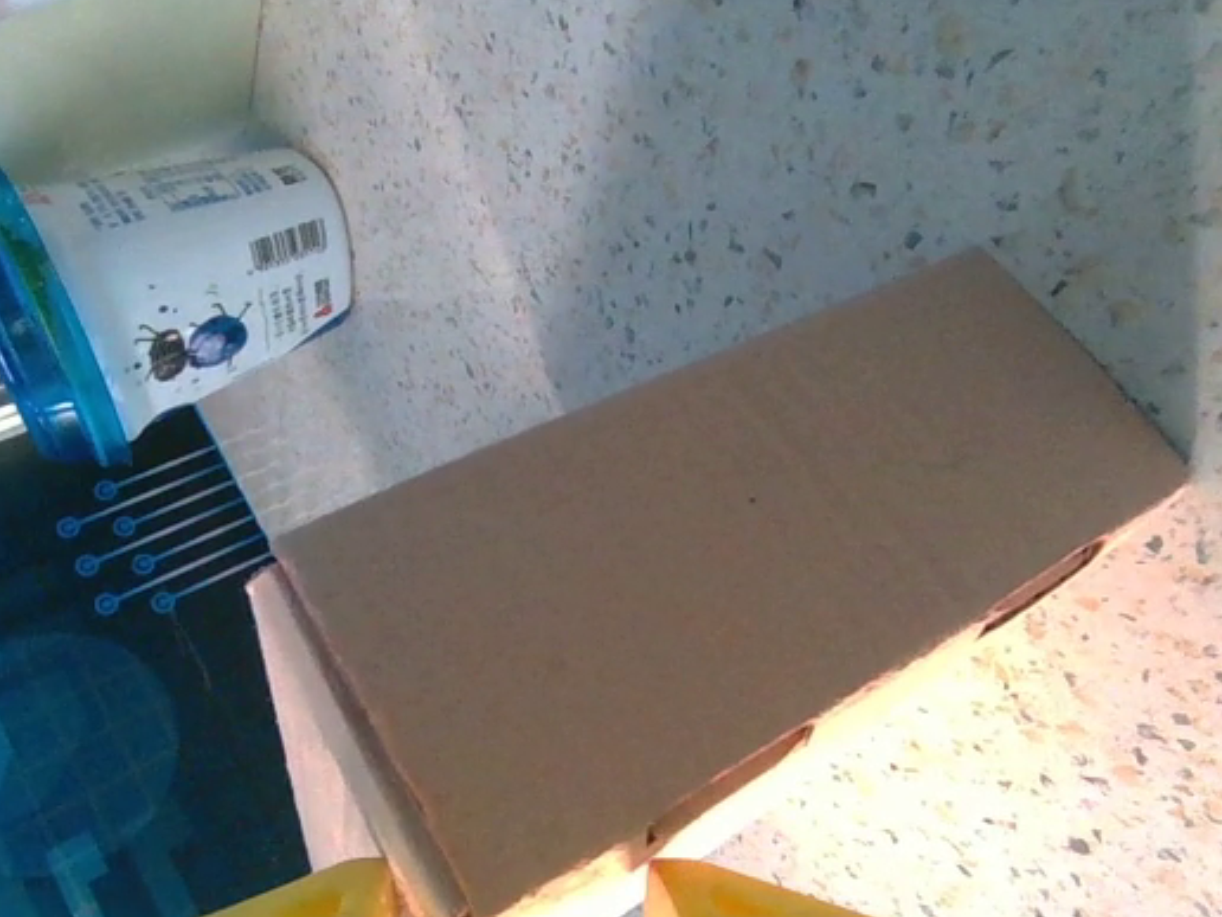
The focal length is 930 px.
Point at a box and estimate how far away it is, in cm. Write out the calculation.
Position in the image: (702, 581)
Opposite edges: (650, 381), (809, 723)
Span in pixels = sqrt((809 - 650)^2 + (723 - 381)^2) = 377 px
Real span ≈ 3.9 cm
Depth = focal length * real span / span in pixels = 930 * 3.9 / 377 = 9.6 cm
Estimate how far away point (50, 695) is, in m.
0.71
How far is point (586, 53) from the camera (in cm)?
17.0
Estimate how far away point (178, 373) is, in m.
0.30
